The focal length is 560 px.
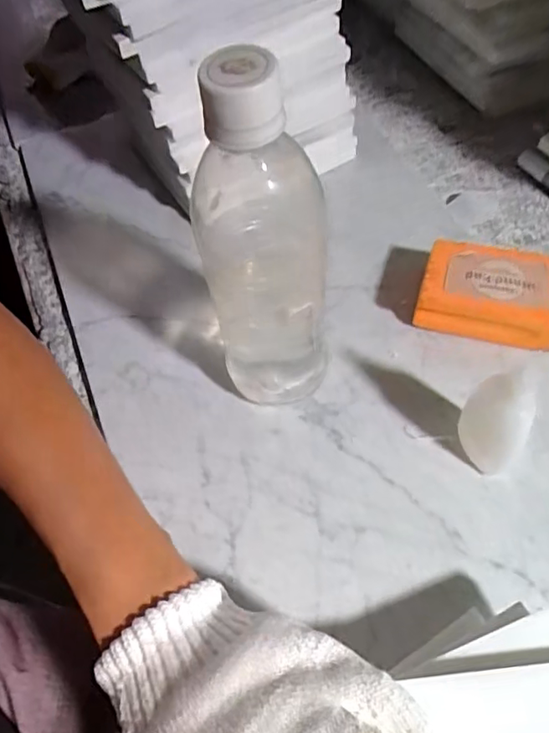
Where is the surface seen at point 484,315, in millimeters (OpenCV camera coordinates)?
(133, -32, 363)

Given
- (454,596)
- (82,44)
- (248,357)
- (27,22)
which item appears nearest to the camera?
(454,596)

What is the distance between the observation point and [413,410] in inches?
13.99

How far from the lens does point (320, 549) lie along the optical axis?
12.36 inches

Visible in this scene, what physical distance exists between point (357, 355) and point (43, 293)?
25.6 cm

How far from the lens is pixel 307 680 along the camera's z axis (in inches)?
8.31

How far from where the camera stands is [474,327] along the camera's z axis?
0.371m

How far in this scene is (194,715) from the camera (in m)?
0.203

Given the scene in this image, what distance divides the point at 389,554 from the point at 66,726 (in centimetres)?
22.4

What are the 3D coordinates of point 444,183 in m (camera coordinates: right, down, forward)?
(0.140, -0.149, 0.474)

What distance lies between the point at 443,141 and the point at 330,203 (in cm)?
13.4

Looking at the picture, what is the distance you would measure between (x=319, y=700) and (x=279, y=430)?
6.83 inches

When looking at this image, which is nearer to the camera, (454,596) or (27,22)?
(454,596)

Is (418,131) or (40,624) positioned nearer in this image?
(40,624)

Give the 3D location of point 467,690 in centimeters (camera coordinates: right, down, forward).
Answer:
(8.0, 13.5, 22.9)

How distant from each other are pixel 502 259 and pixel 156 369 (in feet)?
0.798

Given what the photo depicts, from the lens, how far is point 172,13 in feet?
1.116

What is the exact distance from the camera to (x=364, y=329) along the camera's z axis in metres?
0.391

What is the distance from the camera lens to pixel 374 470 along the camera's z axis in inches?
13.25

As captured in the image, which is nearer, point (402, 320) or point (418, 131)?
point (402, 320)

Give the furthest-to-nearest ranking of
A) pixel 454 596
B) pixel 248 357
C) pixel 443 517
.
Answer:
pixel 248 357 > pixel 443 517 > pixel 454 596

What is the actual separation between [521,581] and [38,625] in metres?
0.305

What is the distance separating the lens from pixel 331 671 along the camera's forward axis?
8.54 inches
